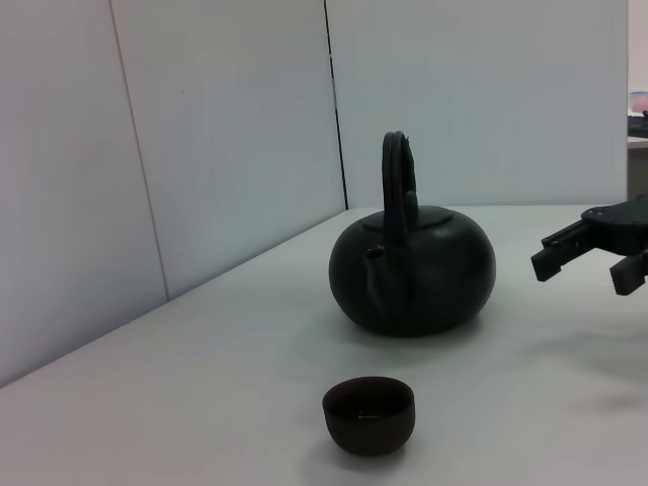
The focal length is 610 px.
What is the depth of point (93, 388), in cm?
47.5
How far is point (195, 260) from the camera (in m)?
0.697
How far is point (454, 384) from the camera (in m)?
0.405
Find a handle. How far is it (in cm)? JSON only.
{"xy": [399, 179], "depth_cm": 45.4}
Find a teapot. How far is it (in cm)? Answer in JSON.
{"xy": [412, 265], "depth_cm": 44.8}
